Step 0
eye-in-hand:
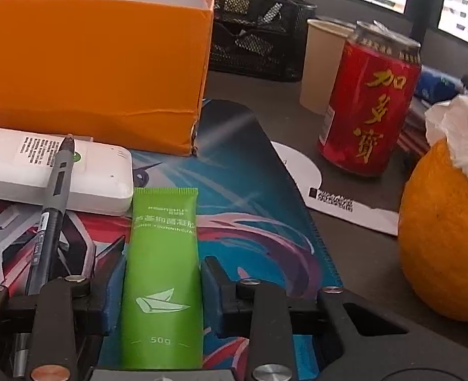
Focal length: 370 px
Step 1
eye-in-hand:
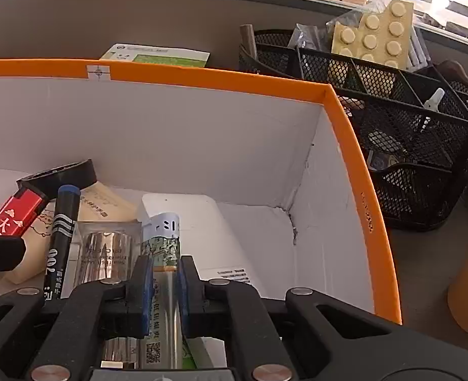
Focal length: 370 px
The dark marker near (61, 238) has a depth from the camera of 186 mm.
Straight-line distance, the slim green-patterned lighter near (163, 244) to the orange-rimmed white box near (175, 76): 110 mm.
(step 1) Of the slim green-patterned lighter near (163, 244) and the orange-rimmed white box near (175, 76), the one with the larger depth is the orange-rimmed white box.
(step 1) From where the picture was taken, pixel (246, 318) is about 80 mm away.
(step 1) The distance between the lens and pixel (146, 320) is 92 mm.
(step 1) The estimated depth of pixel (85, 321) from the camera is 72 mm.
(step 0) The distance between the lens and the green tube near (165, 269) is 127 mm.
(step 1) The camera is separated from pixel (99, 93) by 220 mm.
